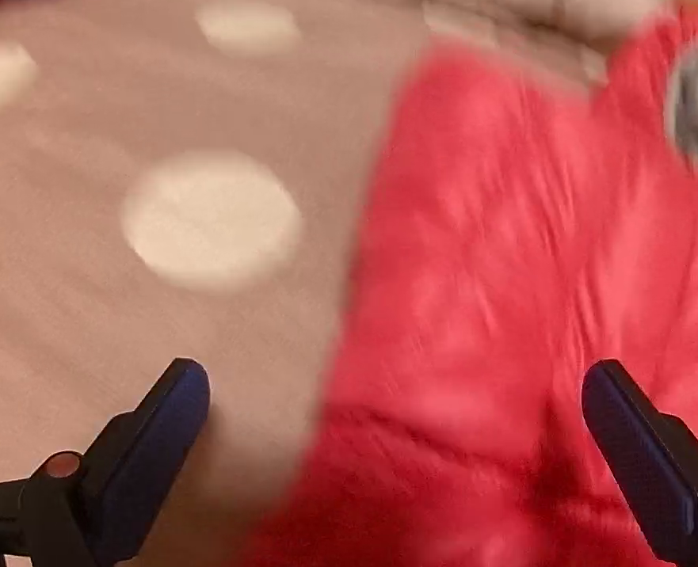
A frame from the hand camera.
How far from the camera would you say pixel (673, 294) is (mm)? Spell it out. one hundred forty-three millimetres
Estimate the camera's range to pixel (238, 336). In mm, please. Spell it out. one hundred sixty-three millimetres
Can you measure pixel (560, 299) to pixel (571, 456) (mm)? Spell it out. forty-six millimetres
